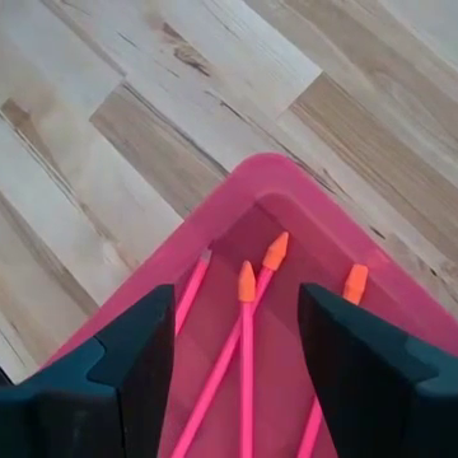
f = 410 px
fingertips to the pink bin located at 269,201, forward component along the gripper's pointing direction only in centimetres? No need to be exact. Leave out the unit.
16
Is the pink bin located at 269,201 positioned to the left or right of the gripper in this frame?
right
Sideways distance, fingertips to the orange-topped pink pencil located at 247,288 in centimetres? No need to be exact. Leave out the unit. Use signs: + is right.
2
How far forward must the end effector still travel before its fingertips come level with the orange-topped pink pencil located at 247,288 in centimetres? No need to be exact. Leave out the unit.
14
